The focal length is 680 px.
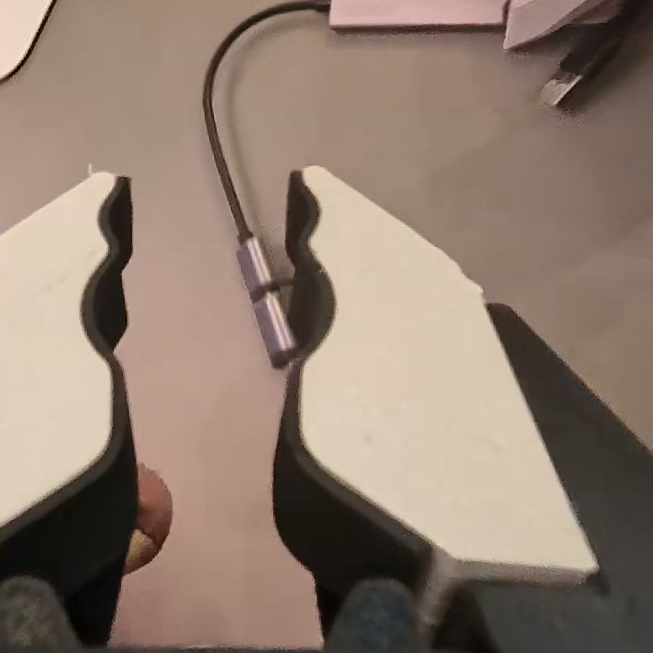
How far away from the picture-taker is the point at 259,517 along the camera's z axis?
269 mm

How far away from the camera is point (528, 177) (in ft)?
0.819

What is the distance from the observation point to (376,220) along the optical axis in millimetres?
111

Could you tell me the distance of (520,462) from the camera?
0.078 m

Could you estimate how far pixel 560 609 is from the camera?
2.64 inches

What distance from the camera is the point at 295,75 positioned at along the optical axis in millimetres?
279

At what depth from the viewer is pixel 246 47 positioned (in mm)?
287

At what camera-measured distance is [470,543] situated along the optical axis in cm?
7.0
